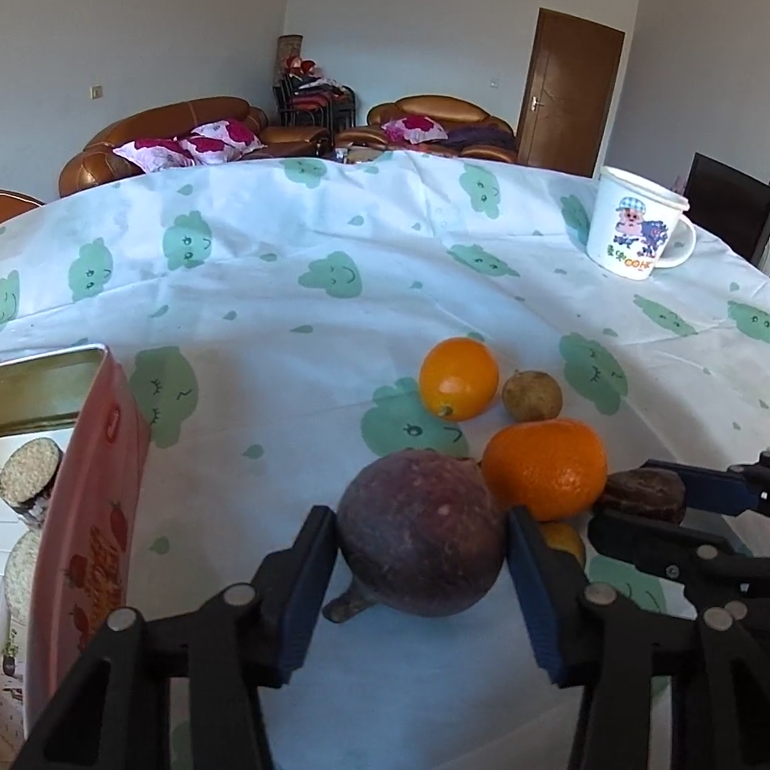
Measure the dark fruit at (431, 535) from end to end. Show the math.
True size ≈ 4.4 cm
Opposite edges: (339, 535), (505, 535)
Apparent size = 505 − 339 = 166 px
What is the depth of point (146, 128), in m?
1.739
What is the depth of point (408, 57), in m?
3.028
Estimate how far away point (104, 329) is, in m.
0.214
